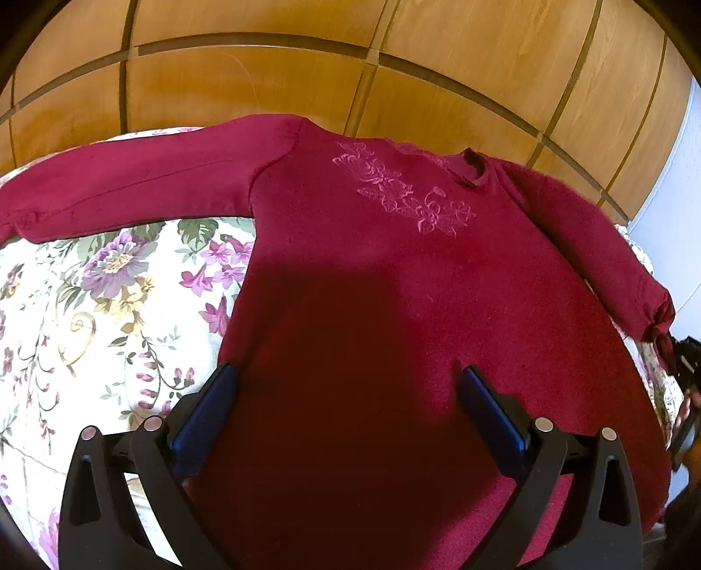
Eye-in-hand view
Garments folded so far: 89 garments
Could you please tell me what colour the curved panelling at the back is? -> The panelling is a golden, honey-like brown.
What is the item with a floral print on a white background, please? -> A bed covering
Tell me the distance between the camera and pixel 500,437. -> Approx. 73 millimeters.
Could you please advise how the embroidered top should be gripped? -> Please pinch the fabric gently by a plain edge, keeping clear of the embroidery so the stitching isn't snagged.
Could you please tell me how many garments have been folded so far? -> So far, 89 garments have been folded.
Which of pixel 449,115 or the dark red sweater at 394,285 is the shorter distance from the camera? -> The dark red sweater at 394,285.
How long would a straight line from the dark red sweater at 394,285 to pixel 362,482 be? -> Approx. 107 millimeters.
